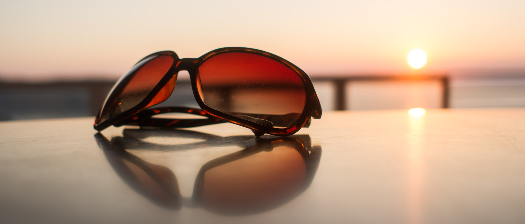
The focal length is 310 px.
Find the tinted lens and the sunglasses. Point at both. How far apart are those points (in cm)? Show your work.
Tinted lens: at (252, 89), depth: about 18.5 cm
Sunglasses: at (215, 93), depth: about 19.0 cm
Difference in the image plane: about 2.3 cm
Depth difference = 19.0 - 18.5 = 0.5 cm
Distance = sqrt(difference in the image plane^2 + depth difference^2) = sqrt(2.3^2 + 0.5^2) = 2.4 cm
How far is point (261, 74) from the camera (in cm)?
18.4
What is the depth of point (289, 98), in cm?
17.6
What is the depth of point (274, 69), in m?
0.182
